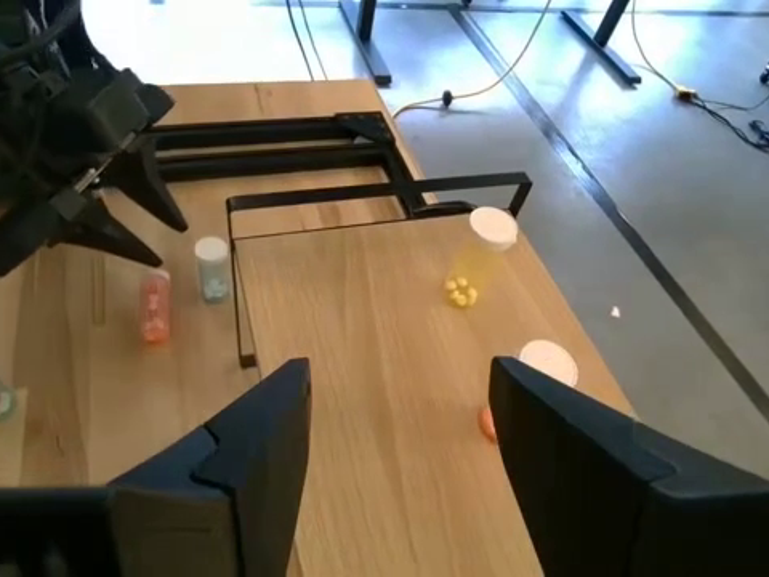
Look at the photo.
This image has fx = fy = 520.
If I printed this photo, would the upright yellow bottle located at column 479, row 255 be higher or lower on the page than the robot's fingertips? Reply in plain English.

In the photo, the upright yellow bottle located at column 479, row 255 appears higher than the robot's fingertips.

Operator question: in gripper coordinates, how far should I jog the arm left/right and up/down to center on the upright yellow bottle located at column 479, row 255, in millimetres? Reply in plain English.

Move 54 mm right and 27 mm down.

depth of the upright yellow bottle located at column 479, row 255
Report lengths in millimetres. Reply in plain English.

Approximately 282 mm.

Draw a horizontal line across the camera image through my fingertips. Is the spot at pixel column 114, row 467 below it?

Yes.

